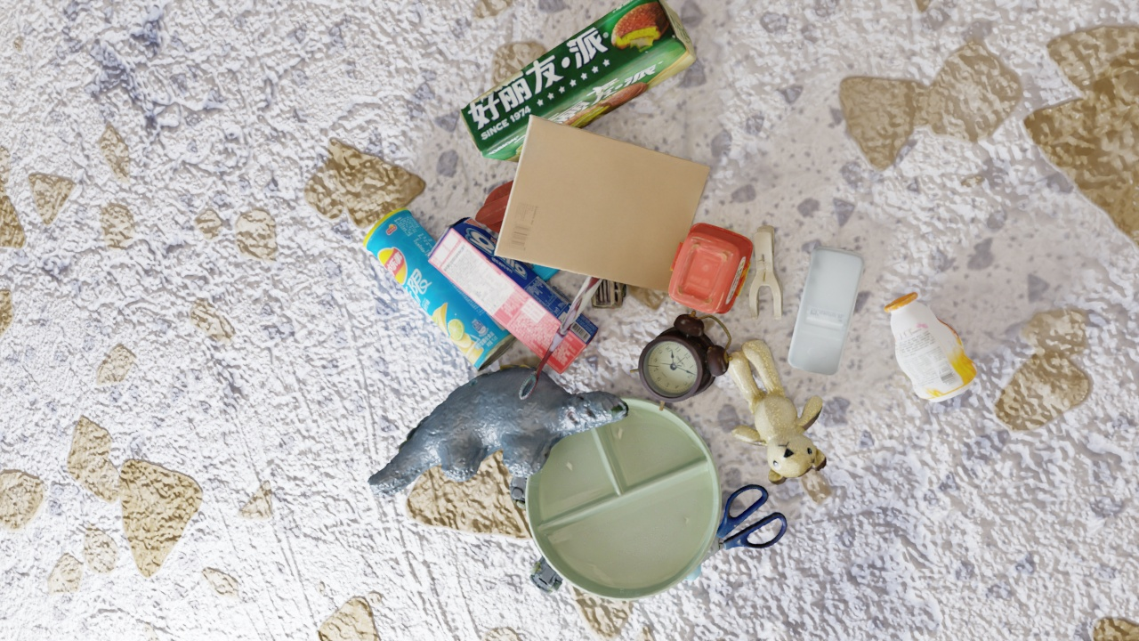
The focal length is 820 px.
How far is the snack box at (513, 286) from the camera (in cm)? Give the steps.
Edges: (444, 233), (579, 354)
Physical size ≈ 21.1 cm
Apparent size = √((579 − 444)² + (354 − 233)²) = 181 px
Depth = focal length × physical size ÷ apparent size = 820 × 21.1 ÷ 181 = 95.6 cm
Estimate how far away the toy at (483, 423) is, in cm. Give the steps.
Edges: (370, 484), (627, 407)
Physical size ≈ 31.4 cm
Apparent size = √((627 − 370)² + (484 − 407)²) = 268 px
Depth = focal length × physical size ÷ apparent size = 820 × 31.4 ÷ 268 = 96.1 cm
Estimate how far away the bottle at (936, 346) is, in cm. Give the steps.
Edges: (900, 297), (953, 397)
Physical size ≈ 11.5 cm
Apparent size = √((953 − 900)² + (397 − 297)²) = 113 px
Depth = focal length × physical size ÷ apparent size = 820 × 11.5 ÷ 113 = 83.5 cm
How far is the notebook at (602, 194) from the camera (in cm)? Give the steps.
Edges: (512, 181), (688, 233)
Physical size ≈ 19.7 cm
Apparent size = √((688 − 512)² + (233 − 181)²) = 184 px
Depth = focal length × physical size ÷ apparent size = 820 × 19.7 ÷ 184 = 87.8 cm
